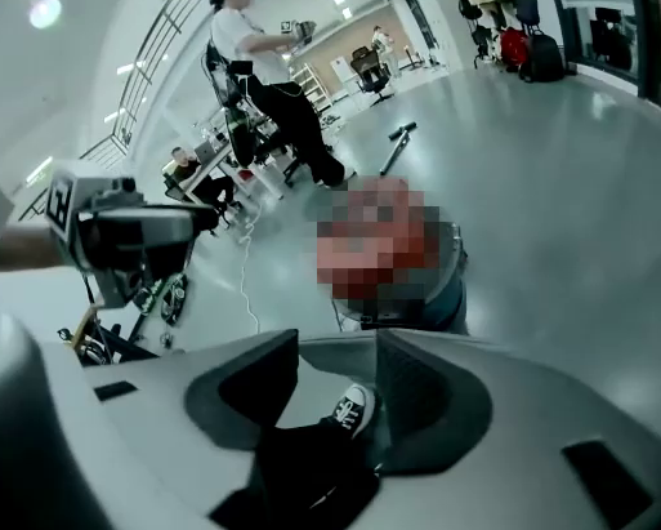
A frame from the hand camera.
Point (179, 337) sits 1.54 m from the camera.
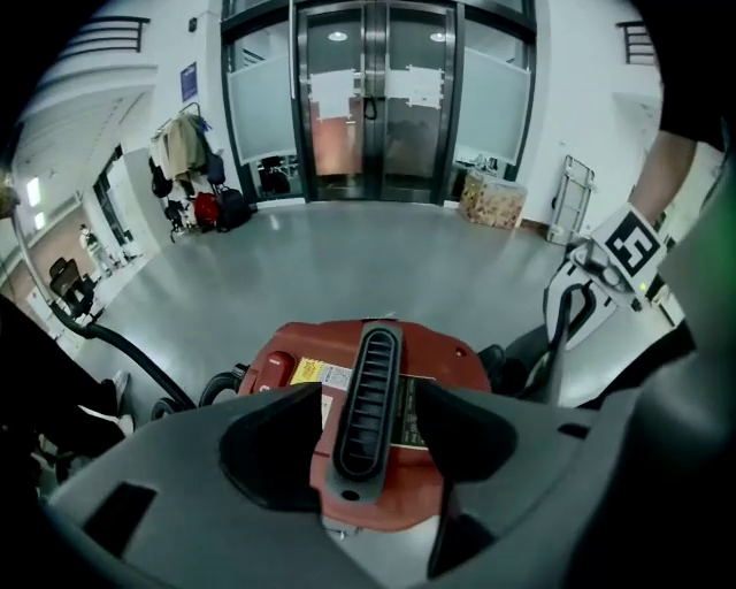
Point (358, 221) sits 1.55 m from the camera.
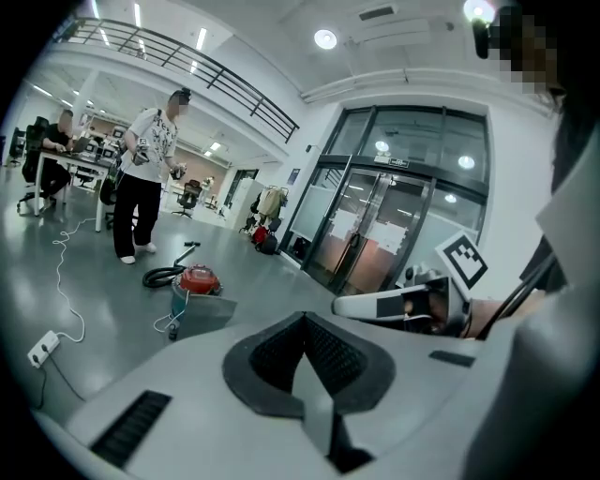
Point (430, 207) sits 1.73 m from the camera.
